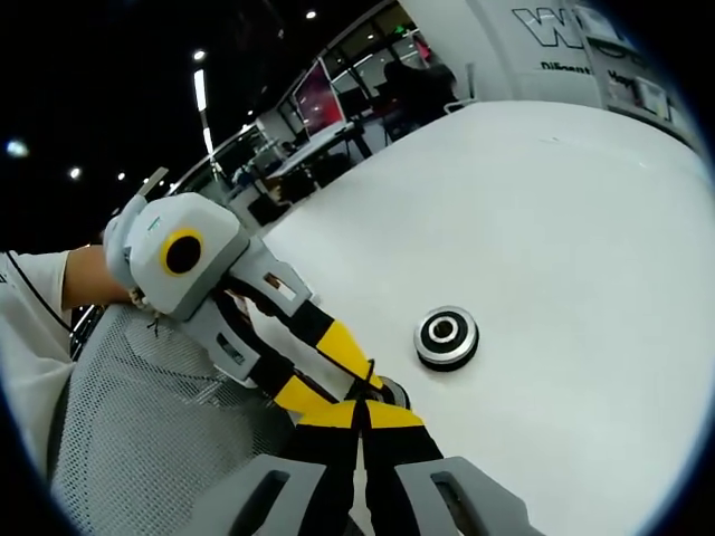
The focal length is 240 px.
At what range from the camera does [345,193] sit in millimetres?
465

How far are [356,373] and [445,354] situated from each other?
5.3 cm

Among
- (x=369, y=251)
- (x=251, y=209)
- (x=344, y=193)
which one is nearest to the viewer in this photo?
(x=369, y=251)

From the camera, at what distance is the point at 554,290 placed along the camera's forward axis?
133 millimetres

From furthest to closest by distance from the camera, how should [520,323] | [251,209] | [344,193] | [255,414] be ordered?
[251,209]
[344,193]
[255,414]
[520,323]

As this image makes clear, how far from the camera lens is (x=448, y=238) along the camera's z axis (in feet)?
0.746

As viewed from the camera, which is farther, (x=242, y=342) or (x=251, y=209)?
(x=251, y=209)

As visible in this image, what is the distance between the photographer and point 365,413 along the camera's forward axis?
95 millimetres

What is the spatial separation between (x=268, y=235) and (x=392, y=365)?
0.473 metres

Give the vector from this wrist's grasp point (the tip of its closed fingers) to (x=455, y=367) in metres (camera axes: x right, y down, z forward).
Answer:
(0.055, -0.009, 0.008)

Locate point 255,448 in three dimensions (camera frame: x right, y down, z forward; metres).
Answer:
(-0.092, 0.144, 0.156)

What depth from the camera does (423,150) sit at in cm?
47.1

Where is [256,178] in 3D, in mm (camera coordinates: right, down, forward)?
(-1619, -1650, 3155)

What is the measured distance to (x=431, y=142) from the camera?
496 mm

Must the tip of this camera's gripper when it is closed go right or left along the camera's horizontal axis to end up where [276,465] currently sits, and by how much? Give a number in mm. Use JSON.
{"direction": "left", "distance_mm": 27}

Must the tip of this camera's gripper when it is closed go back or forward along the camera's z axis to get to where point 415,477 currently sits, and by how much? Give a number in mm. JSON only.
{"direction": "back", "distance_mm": 79}

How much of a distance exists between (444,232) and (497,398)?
0.175m

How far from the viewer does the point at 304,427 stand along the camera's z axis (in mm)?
73

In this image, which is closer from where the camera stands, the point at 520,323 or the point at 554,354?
the point at 554,354

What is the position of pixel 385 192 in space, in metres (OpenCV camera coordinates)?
(0.043, -0.155, 0.377)

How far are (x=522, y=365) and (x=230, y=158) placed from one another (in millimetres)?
4049

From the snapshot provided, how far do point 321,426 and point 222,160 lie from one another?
409.3 cm

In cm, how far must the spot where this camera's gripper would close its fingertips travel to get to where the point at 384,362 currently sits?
4.5

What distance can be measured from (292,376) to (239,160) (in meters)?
3.902

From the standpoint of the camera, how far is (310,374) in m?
0.190

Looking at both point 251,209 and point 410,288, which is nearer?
point 410,288

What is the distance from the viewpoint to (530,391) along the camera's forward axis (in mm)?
103
